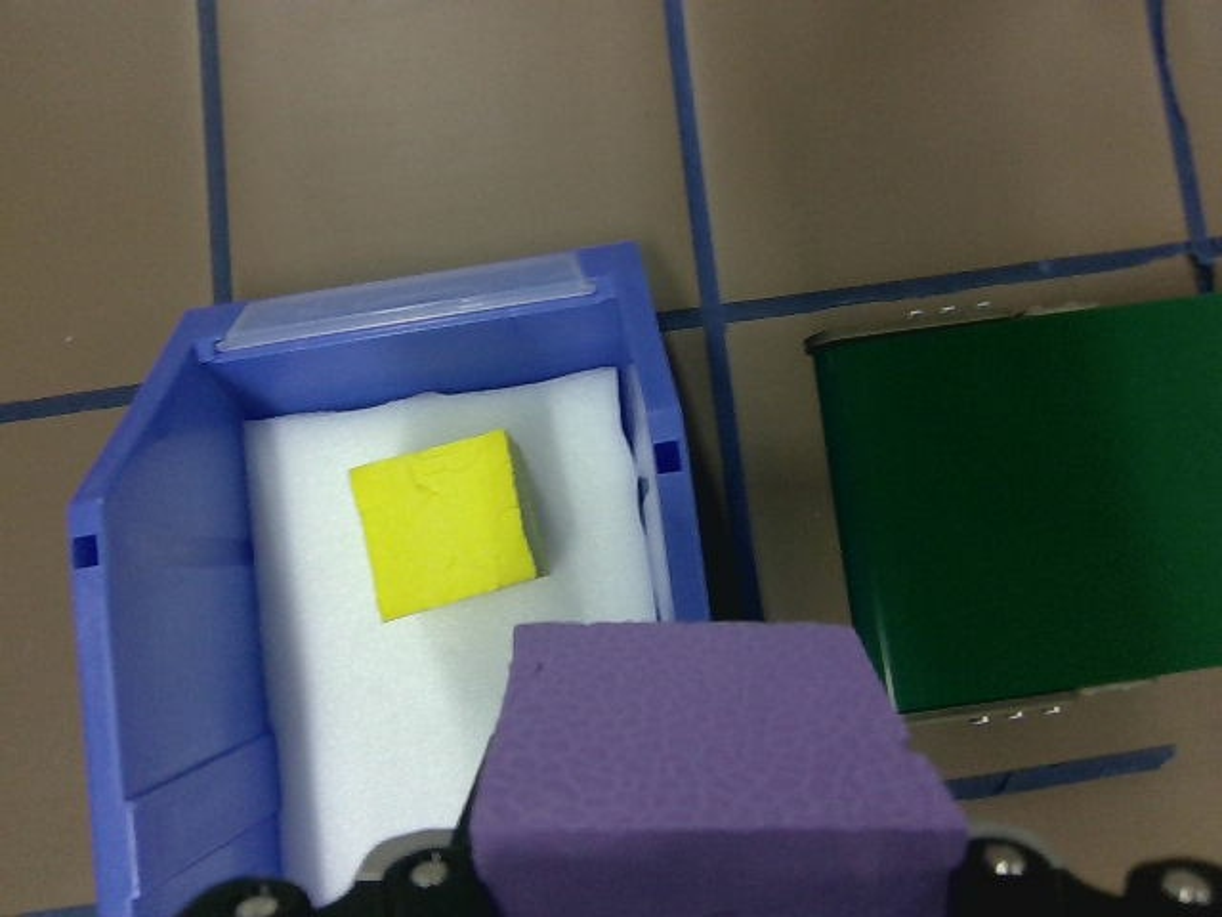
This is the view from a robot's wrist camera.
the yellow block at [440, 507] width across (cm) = 5.9
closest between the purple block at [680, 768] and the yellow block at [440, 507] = purple block
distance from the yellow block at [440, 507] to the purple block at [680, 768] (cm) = 21.5
